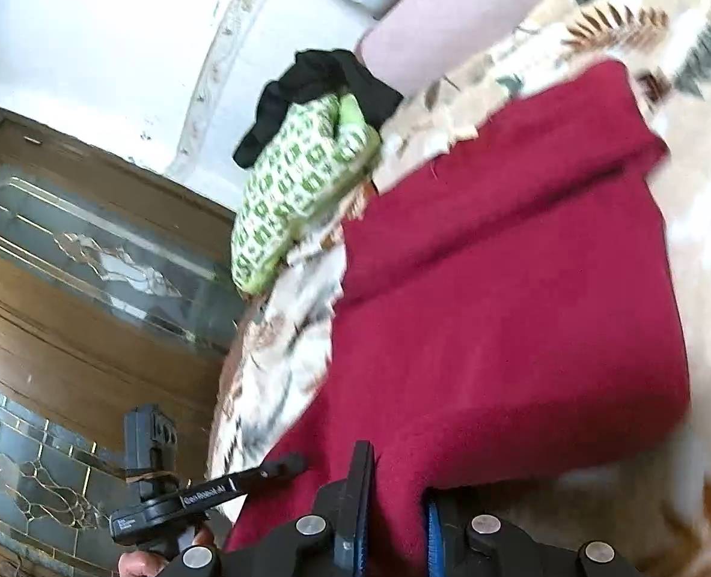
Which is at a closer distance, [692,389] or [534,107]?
[692,389]

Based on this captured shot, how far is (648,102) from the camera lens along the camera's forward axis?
7.81 inches

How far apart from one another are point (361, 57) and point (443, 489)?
2.625 feet

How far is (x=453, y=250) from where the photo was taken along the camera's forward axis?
31.3 cm

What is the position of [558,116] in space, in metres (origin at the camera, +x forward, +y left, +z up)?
(0.260, -0.165, 0.157)

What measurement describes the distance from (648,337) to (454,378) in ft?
0.425

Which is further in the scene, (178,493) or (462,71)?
(462,71)

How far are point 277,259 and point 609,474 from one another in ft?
2.719

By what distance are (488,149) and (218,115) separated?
111.2cm

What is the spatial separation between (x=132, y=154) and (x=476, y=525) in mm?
1676

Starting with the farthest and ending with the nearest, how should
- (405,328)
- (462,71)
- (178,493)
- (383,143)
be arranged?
(383,143) > (462,71) > (405,328) > (178,493)

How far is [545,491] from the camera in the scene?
0.470ft

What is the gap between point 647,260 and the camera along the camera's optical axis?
0.152 m

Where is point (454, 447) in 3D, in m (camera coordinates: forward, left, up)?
(0.082, -0.024, -0.038)

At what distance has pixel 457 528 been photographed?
0.218ft

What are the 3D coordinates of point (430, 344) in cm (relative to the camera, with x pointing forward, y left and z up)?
(27.6, -5.6, -4.2)

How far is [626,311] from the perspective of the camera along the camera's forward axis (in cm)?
15.0

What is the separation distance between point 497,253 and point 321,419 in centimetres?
22.8

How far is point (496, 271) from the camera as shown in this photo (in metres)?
0.255

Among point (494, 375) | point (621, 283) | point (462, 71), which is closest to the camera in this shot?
point (621, 283)

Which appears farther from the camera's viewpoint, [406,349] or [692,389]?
[406,349]

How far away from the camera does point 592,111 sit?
21.8 cm

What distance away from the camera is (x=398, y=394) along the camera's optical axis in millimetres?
281
